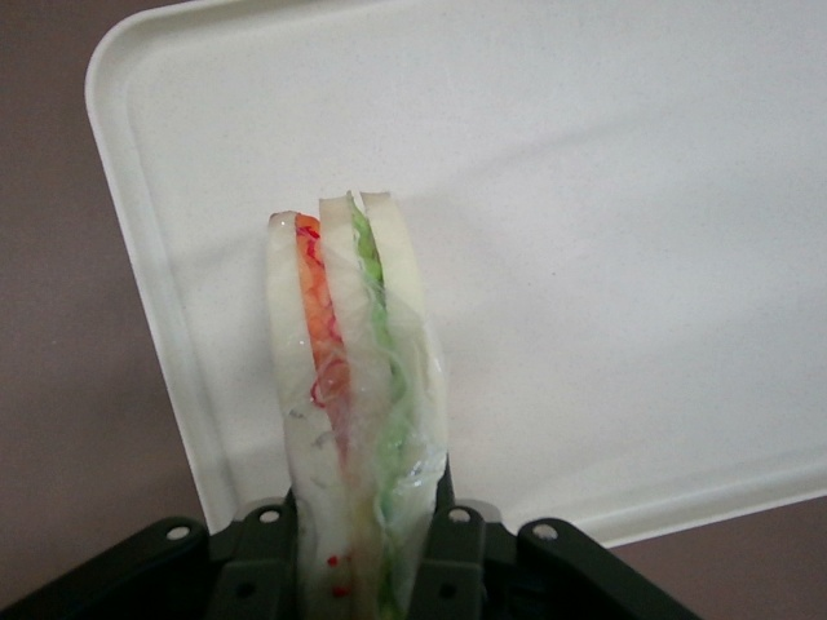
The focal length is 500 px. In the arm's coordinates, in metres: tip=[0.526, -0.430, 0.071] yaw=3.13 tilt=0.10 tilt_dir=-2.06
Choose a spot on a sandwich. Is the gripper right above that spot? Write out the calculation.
Sandwich: pixel (355, 401)
Spot straight below the gripper: (379, 477)
Error right in the image ≈ -0.004 m
Error up in the image ≈ 0.034 m
Image right, in the arm's axes = (cos(yaw), sin(yaw)) = (cos(3.13), sin(3.13)) = (-1.000, 0.012)
Image up, in the arm's axes = (-sin(yaw), cos(yaw)) = (-0.012, -1.000)
Move = error right × image right + error up × image up = -0.004 × (-1.000, 0.012) + 0.034 × (-0.012, -1.000) = (0.004, -0.034) m
Goal = tip + move = (0.526, -0.430) + (0.004, -0.034) = (0.530, -0.464) m
Distance to move = √(0.004² + (-0.034)²) = 0.034 m
Lined up (within 0.02 m)? 0.034 ≥ 0.02, so no
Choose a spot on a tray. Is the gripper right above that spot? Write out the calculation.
Tray: pixel (620, 233)
Spot straight below the gripper: (379, 477)
Error right in the image ≈ 0.108 m
Error up in the image ≈ 0.083 m
Image right, in the arm's axes = (cos(yaw), sin(yaw)) = (cos(3.13), sin(3.13)) = (-1.000, 0.012)
Image up, in the arm's axes = (-sin(yaw), cos(yaw)) = (-0.012, -1.000)
Move = error right × image right + error up × image up = 0.108 × (-1.000, 0.012) + 0.083 × (-0.012, -1.000) = (-0.109, -0.082) m
Goal = tip + move = (0.526, -0.430) + (-0.109, -0.082) = (0.417, -0.512) m
Distance to move = √((-0.109)² + (-0.082)²) = 0.136 m
Lined up (within 0.02 m)? 0.136 ≥ 0.02, so no
